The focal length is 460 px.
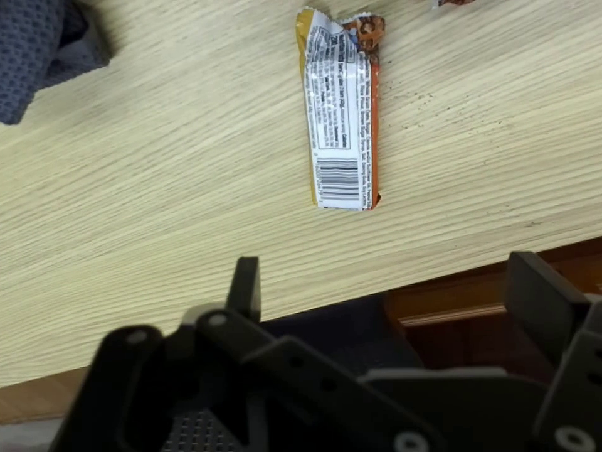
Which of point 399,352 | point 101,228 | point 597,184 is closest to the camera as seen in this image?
point 597,184

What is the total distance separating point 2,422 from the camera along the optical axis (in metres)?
2.122

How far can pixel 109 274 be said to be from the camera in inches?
15.79

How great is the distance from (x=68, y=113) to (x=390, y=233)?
23.7 centimetres

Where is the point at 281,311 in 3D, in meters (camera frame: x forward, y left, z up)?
(0.406, 0.017, -0.075)

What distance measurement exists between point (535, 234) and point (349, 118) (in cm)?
16.7

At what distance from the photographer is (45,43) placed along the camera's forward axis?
0.223m

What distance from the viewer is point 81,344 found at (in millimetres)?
476

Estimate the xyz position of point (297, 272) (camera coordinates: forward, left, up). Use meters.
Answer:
(0.373, 0.003, -0.038)

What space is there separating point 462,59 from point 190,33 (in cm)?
15.3

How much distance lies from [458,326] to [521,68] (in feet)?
3.355

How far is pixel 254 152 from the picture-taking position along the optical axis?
12.03 inches

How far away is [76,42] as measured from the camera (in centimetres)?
23.8

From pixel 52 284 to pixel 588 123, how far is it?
437mm

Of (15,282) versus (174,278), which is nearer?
(174,278)

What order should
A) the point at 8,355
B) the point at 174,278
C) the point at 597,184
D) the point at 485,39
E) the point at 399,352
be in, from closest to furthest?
the point at 485,39 < the point at 597,184 < the point at 174,278 < the point at 8,355 < the point at 399,352

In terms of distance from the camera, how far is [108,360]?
0.316 ft

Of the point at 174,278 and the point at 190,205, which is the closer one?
the point at 190,205

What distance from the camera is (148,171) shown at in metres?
0.325

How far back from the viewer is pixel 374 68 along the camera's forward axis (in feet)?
0.771

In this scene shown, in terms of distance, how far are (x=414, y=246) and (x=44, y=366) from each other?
43.3 centimetres

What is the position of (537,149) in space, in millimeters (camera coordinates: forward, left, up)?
(282, -145, 47)

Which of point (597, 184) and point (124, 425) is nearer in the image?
point (124, 425)
